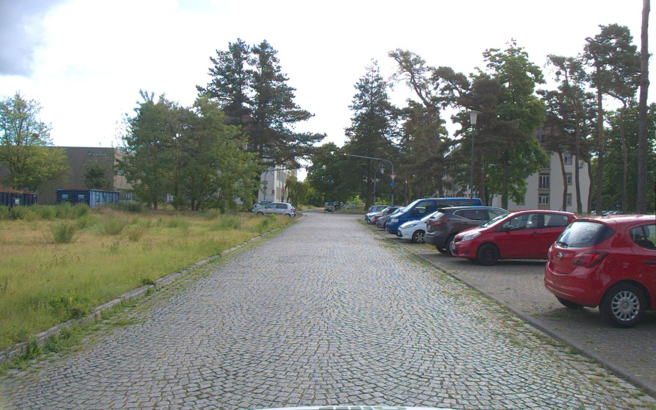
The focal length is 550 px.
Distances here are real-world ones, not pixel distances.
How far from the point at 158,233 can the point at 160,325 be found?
16903 mm

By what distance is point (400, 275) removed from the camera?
12.5m

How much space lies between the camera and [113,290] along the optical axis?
8964mm

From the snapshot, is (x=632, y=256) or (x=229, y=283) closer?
(x=632, y=256)

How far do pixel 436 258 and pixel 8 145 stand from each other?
232 ft

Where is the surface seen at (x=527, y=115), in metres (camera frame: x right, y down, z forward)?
(21.17, -8.92, 60.28)

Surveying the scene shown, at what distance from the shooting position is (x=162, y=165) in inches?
1796

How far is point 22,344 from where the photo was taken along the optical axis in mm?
5919

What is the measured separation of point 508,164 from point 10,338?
59.9m

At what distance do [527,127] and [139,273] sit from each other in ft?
185

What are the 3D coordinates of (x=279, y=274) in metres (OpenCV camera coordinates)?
(-1.22, 1.55, 12.41)

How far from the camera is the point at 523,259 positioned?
15.2 metres

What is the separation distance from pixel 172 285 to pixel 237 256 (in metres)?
6.10

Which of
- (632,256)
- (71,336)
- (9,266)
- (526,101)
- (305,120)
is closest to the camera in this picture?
(71,336)

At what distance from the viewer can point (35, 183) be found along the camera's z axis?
254 ft

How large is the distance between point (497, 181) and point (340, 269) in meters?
54.0

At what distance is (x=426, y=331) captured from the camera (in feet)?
22.5

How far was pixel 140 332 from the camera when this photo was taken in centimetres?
702

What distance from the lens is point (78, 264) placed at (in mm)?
11873

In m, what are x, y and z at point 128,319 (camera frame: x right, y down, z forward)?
(-2.92, 1.61, 7.88)

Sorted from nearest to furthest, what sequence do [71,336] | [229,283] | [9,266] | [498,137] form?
[71,336] → [229,283] → [9,266] → [498,137]

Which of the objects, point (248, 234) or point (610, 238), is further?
point (248, 234)

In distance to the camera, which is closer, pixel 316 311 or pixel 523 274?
pixel 316 311
